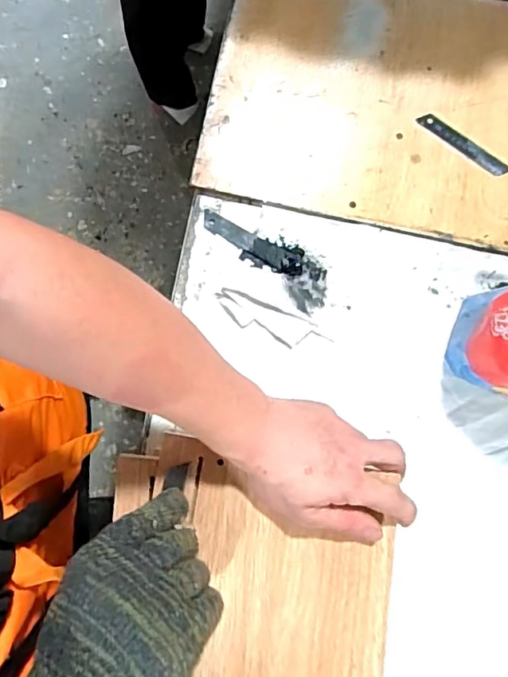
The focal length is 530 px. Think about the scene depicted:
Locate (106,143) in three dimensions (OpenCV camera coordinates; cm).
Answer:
(-38.7, -51.1, 129.8)

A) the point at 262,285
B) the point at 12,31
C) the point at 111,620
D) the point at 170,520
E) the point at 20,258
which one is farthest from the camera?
the point at 12,31

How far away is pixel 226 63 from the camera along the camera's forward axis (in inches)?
19.79

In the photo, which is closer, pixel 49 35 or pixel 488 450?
pixel 488 450

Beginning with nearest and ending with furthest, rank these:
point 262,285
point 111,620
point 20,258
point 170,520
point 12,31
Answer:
1. point 20,258
2. point 111,620
3. point 170,520
4. point 262,285
5. point 12,31

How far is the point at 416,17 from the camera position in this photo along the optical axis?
1.740ft

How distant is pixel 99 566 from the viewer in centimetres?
32.7

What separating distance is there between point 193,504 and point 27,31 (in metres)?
1.389

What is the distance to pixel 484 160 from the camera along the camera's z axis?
53.2cm

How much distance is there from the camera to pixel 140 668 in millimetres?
311

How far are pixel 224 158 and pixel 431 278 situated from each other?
8.88 inches

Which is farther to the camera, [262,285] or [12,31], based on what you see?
[12,31]

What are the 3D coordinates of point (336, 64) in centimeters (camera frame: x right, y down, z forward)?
(8.2, -27.8, 51.8)

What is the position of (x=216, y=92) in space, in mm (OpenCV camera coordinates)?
(-38, -245, 499)

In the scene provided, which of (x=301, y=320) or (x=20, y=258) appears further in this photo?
(x=301, y=320)

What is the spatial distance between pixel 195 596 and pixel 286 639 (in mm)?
108

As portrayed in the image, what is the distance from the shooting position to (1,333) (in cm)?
24.6

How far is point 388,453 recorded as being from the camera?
42.9 cm

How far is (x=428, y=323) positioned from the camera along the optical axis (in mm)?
516

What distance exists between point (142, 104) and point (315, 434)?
117.5 cm

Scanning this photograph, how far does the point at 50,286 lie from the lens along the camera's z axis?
236mm

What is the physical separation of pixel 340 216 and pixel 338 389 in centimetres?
16.1

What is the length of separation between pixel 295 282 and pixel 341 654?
287 millimetres
